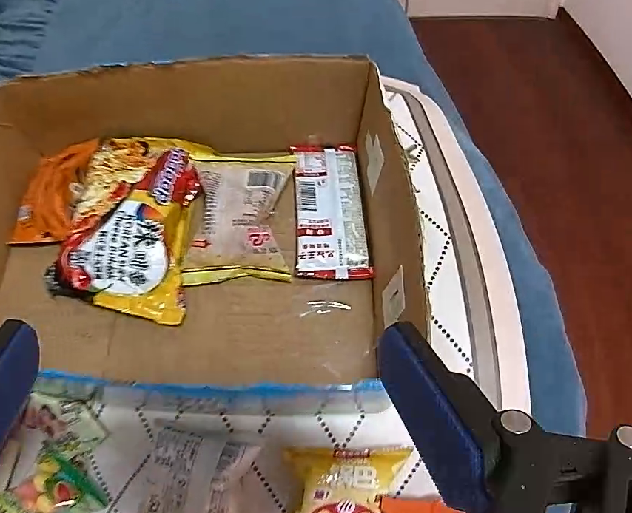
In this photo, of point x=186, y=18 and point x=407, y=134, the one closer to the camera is point x=407, y=134.
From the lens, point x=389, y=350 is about 11.2 centimeters away.
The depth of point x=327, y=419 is 30.3 centimeters.
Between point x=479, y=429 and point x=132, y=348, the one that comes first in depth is point x=479, y=429.
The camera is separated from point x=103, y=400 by 27.8 centimeters.
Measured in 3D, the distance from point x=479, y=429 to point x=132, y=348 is 28.7 centimeters.
